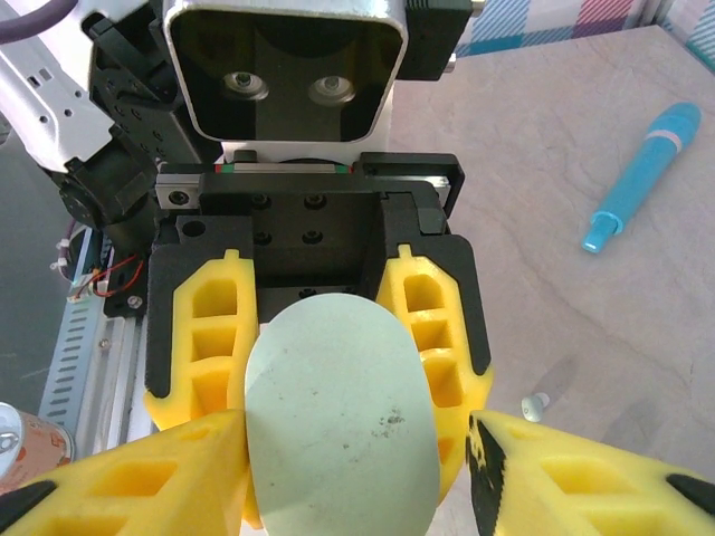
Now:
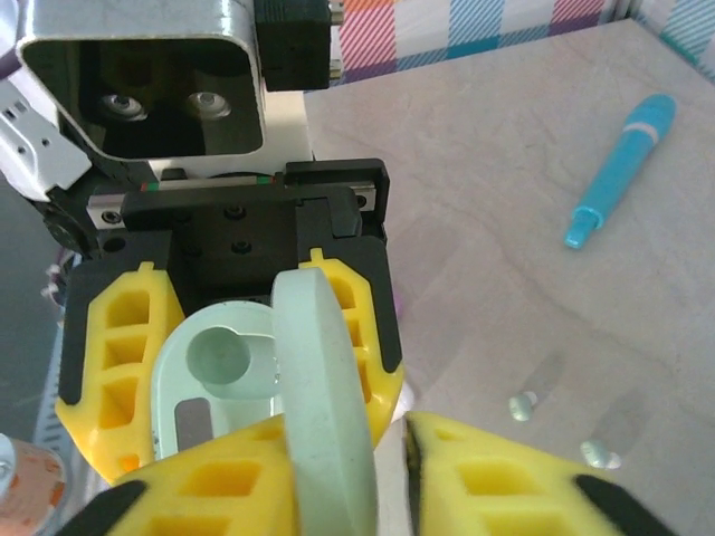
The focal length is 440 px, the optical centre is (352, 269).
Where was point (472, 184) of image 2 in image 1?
[490, 182]
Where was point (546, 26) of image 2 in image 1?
[571, 27]
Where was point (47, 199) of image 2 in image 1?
[65, 170]
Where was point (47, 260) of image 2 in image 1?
[57, 234]
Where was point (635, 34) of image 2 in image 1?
[660, 40]
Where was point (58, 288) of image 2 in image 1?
[67, 263]
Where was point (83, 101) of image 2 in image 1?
moved
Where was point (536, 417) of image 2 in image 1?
[547, 418]
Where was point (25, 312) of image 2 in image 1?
[32, 284]
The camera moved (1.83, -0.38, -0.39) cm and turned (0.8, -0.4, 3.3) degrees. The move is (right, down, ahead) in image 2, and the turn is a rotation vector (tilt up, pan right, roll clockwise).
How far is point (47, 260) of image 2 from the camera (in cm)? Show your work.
Same point in image 1: (57, 234)
Lens distortion: small
Corrected for the turn = (57, 234) rotated by (-0.8, 0.4, -3.3) degrees = (60, 257)
Shift in x = 60 - 47 = 13 px
Pixels from centre = 60 - 352 = -292 px
Depth = (focal length · move right - pixels from centre · move ahead) / shift = (440 · 1.83 - (-292) · (-0.39)) / 13 = (805.2 - 113.88) / 13 = 691.32 / 13 = 53.2 cm
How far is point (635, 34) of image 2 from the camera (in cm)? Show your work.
Same point in image 1: (660, 40)
Lens distortion: small
Corrected for the turn = (660, 40) rotated by (-0.8, 0.4, -3.3) degrees = (649, 29)
Shift in x = 649 - 635 = 14 px
Pixels from centre = 649 - 352 = 297 px
Depth = (focal length · move right - pixels from centre · move ahead) / shift = (440 · 1.83 - 297 · (-0.39)) / 14 = (805.2 - (-115.83)) / 14 = 921.03 / 14 = 65.8 cm
